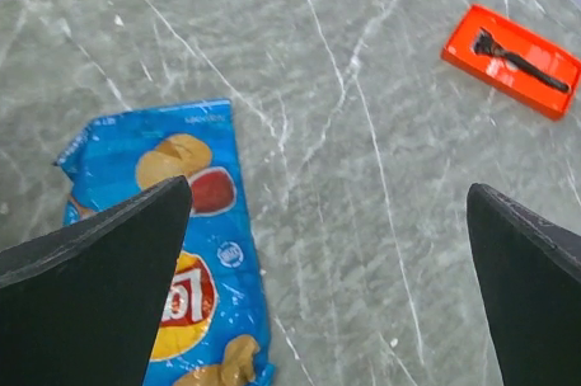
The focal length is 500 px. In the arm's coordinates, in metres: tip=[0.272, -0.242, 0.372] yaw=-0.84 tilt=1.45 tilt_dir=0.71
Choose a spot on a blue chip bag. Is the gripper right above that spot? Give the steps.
Blue chip bag: pixel (210, 372)
Where the gripper would land: (272, 362)
Offset right in the image: about -0.052 m
Offset up in the image: about -0.014 m
Image right, in the arm's axes = (cos(yaw), sin(yaw)) = (cos(-0.84), sin(-0.84)) = (0.667, -0.745)
Image up, in the arm's axes = (-sin(yaw), cos(yaw)) = (0.745, 0.667)
Move = offset right * image right + offset up * image up = -0.052 * (0.667, -0.745) + (-0.014) * (0.745, 0.667) = (-0.045, 0.029) m
New position = tip + move = (0.272, -0.242) + (-0.045, 0.029) = (0.227, -0.213) m
Length of the move = sqrt((-0.045)^2 + 0.029^2) = 0.054 m
Lined up (within 0.02 m)? 0.054 >= 0.02, so no
